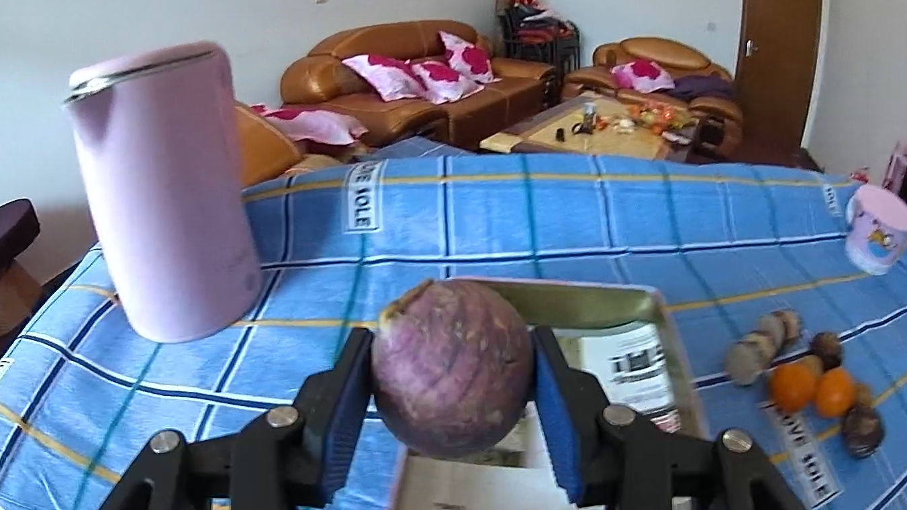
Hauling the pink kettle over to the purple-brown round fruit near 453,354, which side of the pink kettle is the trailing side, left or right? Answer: left
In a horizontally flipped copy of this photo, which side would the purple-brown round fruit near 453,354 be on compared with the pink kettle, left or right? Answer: left
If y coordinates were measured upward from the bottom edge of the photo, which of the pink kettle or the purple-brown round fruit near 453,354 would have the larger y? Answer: the pink kettle
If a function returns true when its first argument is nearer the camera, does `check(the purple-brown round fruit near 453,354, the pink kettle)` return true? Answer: yes
